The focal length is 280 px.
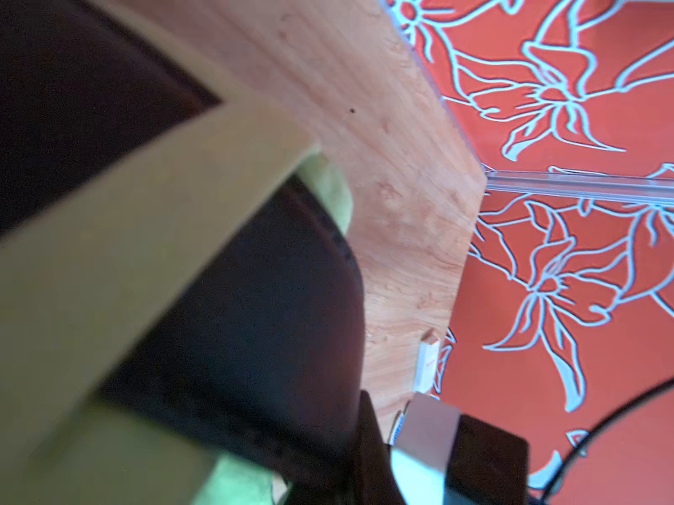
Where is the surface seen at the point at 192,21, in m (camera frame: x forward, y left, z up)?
(0.170, 0.088, 0.132)

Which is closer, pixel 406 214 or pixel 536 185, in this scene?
pixel 406 214

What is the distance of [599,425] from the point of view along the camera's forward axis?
1.639 ft

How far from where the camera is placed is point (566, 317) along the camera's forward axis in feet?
1.814

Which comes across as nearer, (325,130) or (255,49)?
(255,49)

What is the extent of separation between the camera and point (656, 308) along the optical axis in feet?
1.568

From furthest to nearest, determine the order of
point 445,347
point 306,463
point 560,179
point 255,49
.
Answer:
point 445,347 → point 560,179 → point 255,49 → point 306,463

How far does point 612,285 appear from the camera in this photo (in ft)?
1.699

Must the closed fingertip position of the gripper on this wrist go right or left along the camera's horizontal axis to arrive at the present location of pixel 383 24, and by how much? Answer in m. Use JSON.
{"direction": "right", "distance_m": 0.048}

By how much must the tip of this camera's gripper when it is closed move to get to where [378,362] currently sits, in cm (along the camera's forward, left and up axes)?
(32.7, -6.0, -10.4)

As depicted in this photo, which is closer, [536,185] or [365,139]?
[365,139]

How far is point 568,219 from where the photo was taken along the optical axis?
576 millimetres

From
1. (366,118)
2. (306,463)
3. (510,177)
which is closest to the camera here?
(306,463)

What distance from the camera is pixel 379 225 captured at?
357 mm

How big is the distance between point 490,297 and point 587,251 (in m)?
0.195

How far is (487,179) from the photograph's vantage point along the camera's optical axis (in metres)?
0.666

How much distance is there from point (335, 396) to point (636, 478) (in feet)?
2.280

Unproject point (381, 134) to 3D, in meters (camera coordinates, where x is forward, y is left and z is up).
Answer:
(0.323, -0.051, 0.128)

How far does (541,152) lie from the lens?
51.9 cm

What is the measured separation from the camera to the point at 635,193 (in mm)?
511

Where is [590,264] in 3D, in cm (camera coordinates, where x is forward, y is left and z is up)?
(54.3, -49.2, -2.2)

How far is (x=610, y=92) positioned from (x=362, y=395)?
47.5cm

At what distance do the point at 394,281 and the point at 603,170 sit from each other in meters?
0.463

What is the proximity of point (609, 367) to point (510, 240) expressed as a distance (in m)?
0.272

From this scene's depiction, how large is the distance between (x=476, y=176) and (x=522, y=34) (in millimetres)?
283

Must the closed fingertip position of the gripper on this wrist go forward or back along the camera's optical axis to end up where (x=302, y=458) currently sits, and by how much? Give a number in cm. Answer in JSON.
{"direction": "back", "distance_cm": 3.0}

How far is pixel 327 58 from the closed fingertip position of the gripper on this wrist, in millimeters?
259
